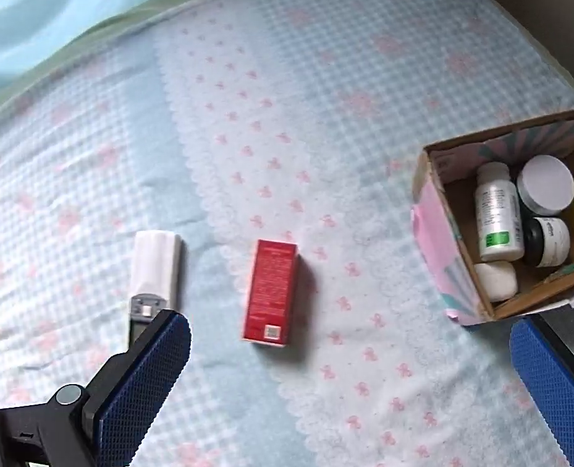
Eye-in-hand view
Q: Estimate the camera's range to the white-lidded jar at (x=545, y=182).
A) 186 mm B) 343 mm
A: B
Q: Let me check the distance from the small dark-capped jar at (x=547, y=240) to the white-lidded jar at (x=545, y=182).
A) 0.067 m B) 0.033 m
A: A
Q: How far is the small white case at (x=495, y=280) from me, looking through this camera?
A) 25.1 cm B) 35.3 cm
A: B
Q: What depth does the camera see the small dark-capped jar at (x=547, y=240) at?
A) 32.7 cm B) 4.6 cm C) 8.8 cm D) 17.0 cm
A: A
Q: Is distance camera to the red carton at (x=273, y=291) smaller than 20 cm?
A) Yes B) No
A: B
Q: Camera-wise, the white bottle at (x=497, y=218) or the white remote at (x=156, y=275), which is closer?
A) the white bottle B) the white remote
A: A
